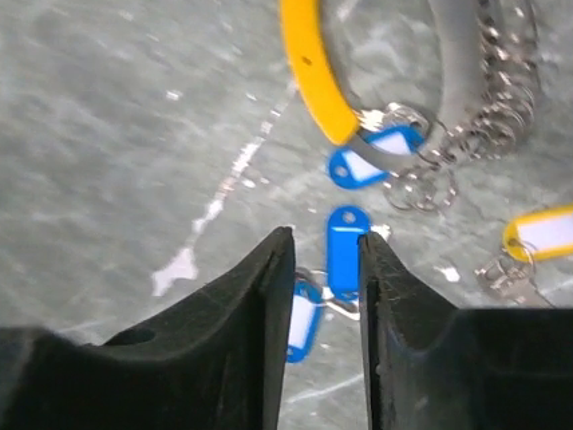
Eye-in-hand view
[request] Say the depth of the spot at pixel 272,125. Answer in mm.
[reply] 262
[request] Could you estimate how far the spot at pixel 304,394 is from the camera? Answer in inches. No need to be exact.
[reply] 12
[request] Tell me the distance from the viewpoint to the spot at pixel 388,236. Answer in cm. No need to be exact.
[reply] 26
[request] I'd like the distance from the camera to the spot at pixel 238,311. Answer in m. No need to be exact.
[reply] 0.09
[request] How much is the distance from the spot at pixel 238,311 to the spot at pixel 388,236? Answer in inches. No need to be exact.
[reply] 7
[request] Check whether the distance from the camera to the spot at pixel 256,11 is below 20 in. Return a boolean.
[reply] true
